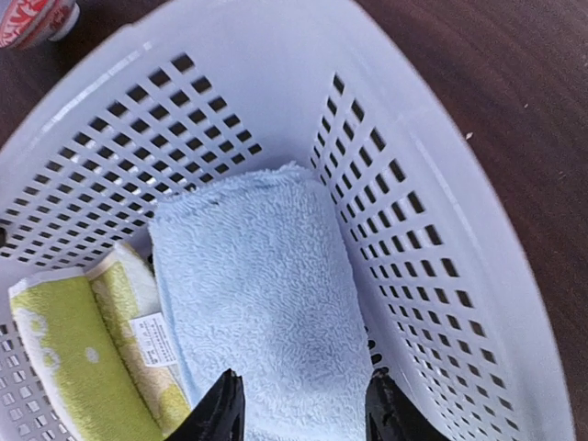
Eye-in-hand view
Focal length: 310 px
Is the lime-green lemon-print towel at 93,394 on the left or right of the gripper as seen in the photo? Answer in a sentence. The lime-green lemon-print towel at 93,394 lies to the gripper's left.
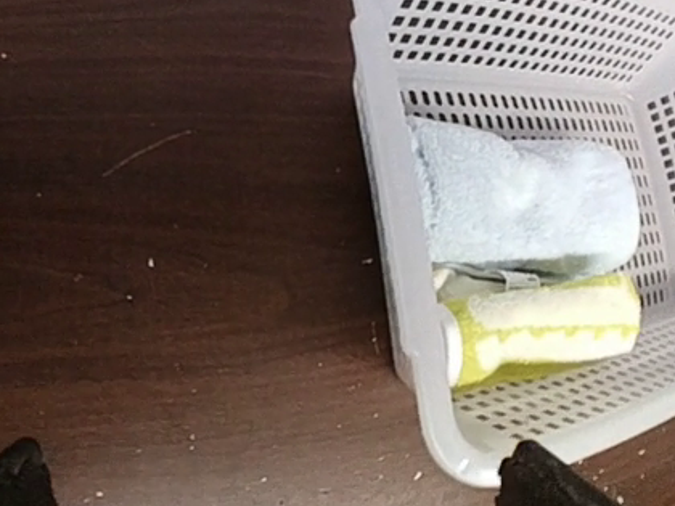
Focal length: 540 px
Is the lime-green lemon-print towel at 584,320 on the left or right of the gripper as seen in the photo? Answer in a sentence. The lime-green lemon-print towel at 584,320 lies to the gripper's right.
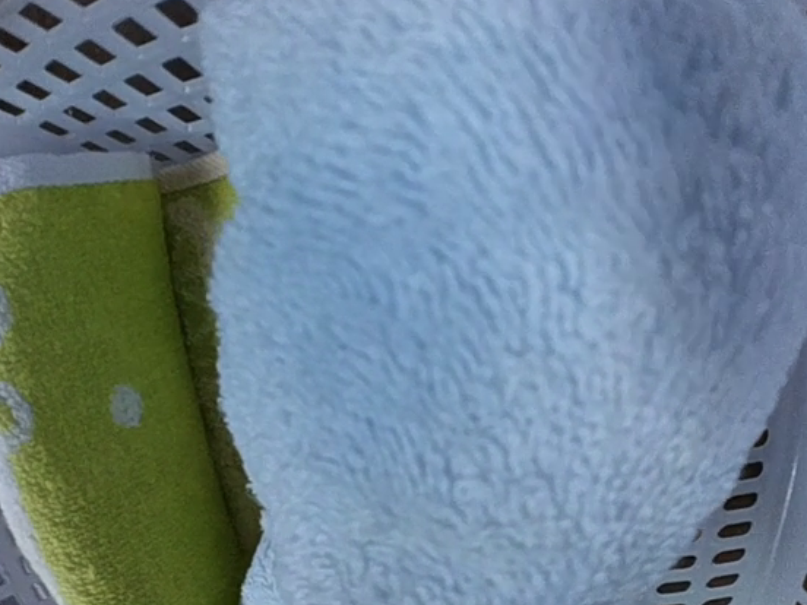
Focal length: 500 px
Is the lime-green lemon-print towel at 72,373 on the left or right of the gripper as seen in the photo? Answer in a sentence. The lime-green lemon-print towel at 72,373 lies to the gripper's left.
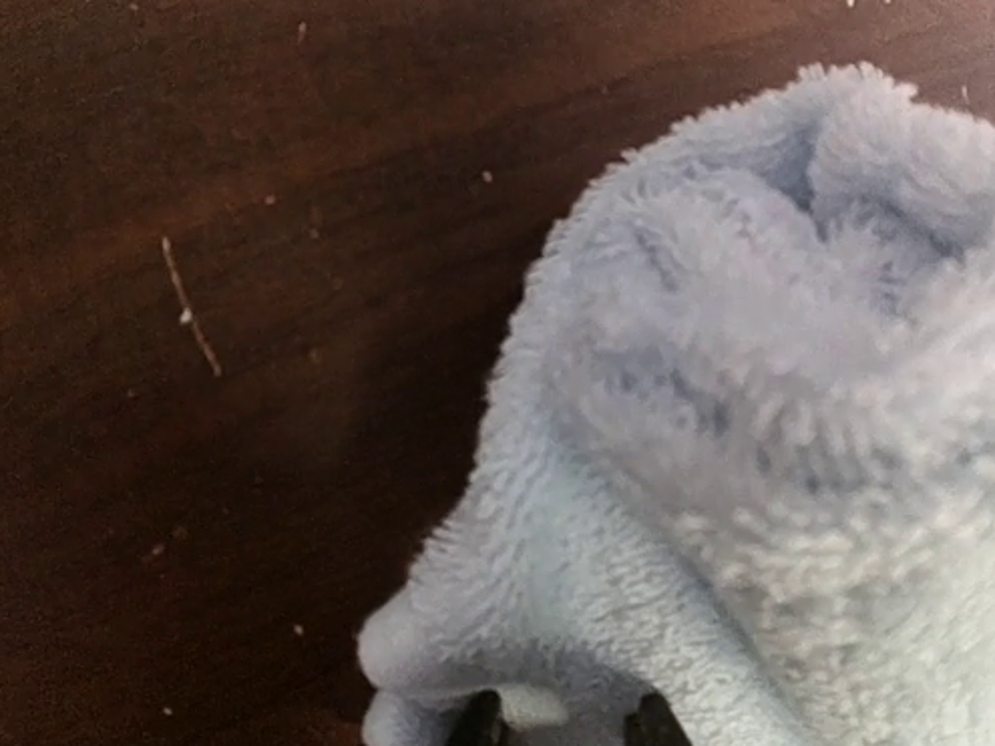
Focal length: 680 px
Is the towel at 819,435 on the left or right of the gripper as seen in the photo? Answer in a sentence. The towel at 819,435 lies to the gripper's right.
